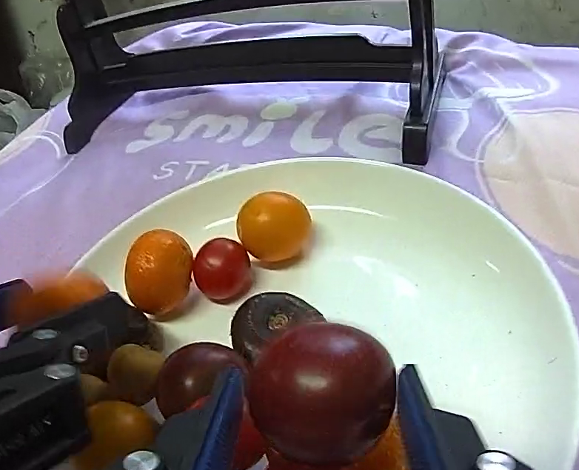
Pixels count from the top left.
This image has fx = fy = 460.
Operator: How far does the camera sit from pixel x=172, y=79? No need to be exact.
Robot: 0.43 m.
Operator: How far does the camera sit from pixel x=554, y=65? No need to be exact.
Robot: 0.36 m.
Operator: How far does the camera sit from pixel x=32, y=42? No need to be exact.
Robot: 1.29 m.
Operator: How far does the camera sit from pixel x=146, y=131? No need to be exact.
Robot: 0.41 m.
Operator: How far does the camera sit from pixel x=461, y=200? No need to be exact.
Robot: 0.22 m.
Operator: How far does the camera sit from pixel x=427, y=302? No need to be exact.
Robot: 0.21 m.
